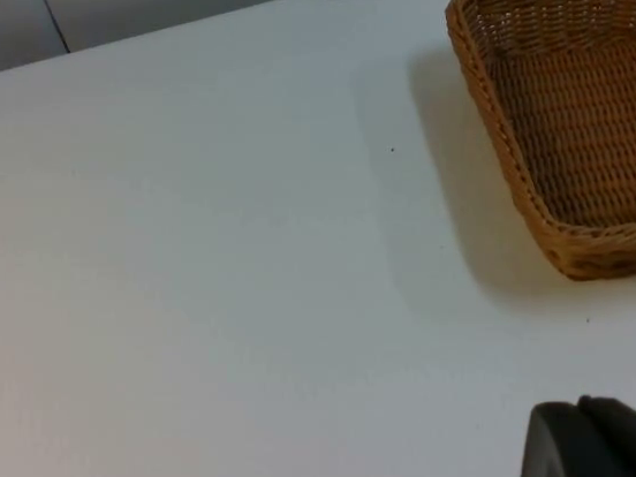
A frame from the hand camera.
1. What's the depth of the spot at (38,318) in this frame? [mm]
I'd say 510mm.
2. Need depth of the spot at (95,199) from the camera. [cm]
Approximately 58.6cm.
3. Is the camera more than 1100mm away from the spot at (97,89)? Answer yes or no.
No.
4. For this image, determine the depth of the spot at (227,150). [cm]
It's about 60.9cm away.
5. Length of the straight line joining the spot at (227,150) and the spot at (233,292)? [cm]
Close to 15.5cm.
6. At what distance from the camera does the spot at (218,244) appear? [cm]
About 53.8cm.
